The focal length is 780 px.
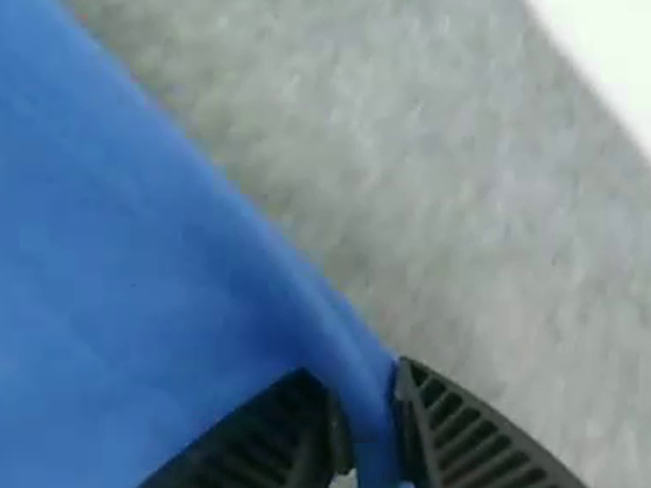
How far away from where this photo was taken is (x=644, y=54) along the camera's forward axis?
1.054 feet

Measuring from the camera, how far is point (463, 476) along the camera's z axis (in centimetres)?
9.7

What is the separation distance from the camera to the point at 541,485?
94 millimetres

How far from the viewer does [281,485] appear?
0.100 m

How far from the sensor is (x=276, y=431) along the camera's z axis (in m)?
0.110

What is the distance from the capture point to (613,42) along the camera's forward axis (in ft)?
1.065

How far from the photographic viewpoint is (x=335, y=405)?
123 millimetres

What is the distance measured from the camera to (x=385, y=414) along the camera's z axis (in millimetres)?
127
